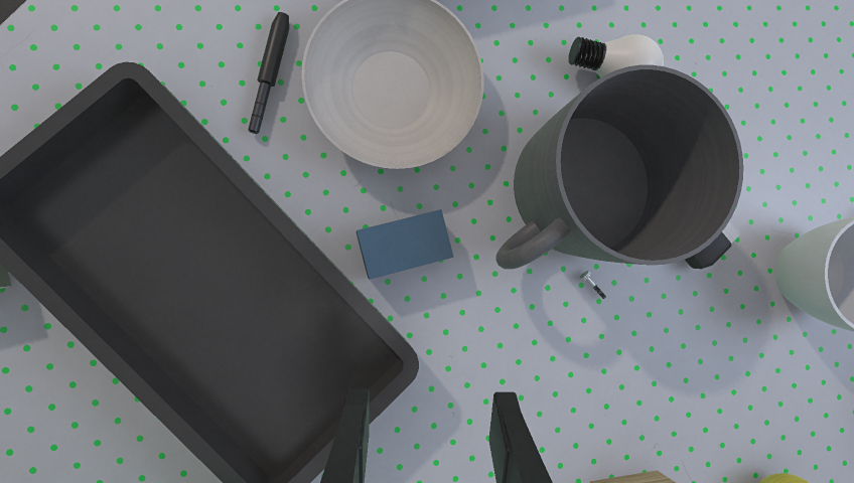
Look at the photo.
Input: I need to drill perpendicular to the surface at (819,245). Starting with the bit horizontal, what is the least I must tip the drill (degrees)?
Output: 4
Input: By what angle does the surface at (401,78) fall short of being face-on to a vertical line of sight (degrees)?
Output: 0
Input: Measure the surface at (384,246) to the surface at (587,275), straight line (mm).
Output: 129
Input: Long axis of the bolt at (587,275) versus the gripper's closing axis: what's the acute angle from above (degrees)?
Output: 45
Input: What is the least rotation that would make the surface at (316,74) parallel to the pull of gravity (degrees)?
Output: 47
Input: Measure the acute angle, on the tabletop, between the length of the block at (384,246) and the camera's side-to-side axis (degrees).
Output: 15
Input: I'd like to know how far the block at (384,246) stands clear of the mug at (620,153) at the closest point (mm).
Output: 24
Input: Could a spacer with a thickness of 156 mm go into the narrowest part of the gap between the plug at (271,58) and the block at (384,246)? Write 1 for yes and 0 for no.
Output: 0
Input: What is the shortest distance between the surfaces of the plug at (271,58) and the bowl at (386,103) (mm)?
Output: 23
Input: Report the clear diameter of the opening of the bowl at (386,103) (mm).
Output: 99
